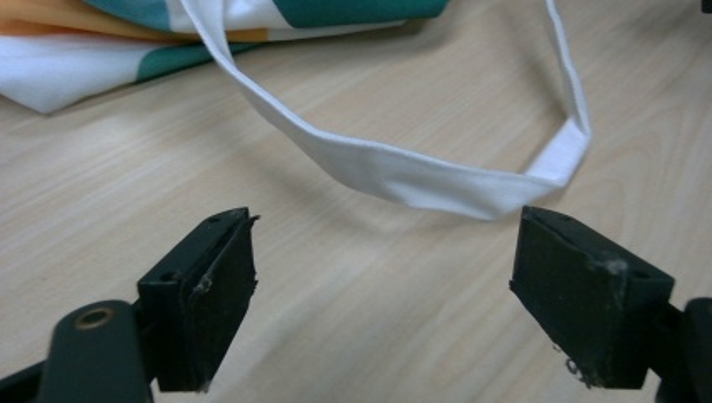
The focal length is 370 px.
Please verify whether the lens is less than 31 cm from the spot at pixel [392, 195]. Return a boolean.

true

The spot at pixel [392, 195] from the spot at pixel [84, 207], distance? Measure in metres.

approximately 0.126 m

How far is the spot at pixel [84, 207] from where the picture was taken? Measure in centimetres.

approximately 14.9 cm

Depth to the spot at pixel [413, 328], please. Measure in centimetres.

approximately 12.9 cm

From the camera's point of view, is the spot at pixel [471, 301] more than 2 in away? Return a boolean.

true

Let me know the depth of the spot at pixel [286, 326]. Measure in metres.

approximately 0.127 m

